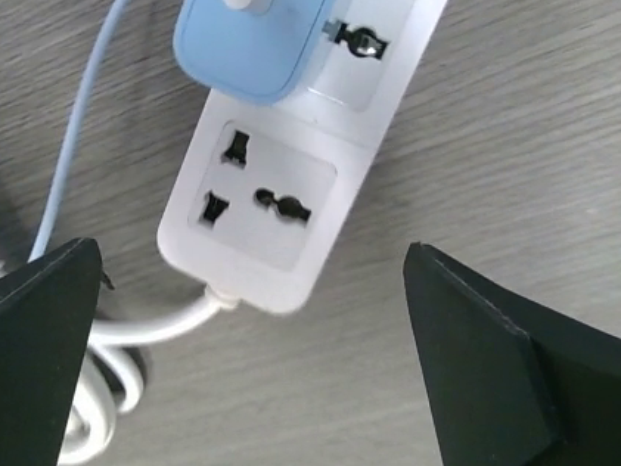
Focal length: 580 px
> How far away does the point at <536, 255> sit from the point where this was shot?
Estimated at 189 mm.
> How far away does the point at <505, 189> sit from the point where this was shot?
Estimated at 184 mm.
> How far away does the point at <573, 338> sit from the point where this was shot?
Estimated at 90 mm.
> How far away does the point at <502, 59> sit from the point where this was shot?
Estimated at 174 mm.
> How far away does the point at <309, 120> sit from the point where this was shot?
Estimated at 154 mm.
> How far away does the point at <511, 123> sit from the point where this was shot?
Estimated at 178 mm.
